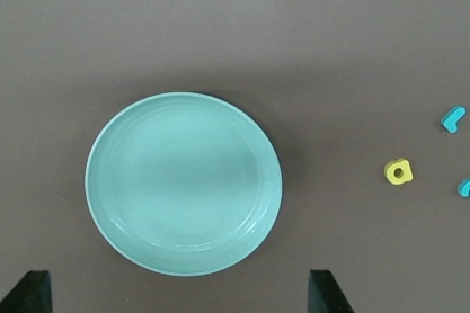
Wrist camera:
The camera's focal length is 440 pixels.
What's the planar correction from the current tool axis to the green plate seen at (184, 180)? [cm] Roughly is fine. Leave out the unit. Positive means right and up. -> -2, -3
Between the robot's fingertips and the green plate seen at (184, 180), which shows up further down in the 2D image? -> the robot's fingertips
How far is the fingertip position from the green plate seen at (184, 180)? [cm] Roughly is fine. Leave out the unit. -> 29
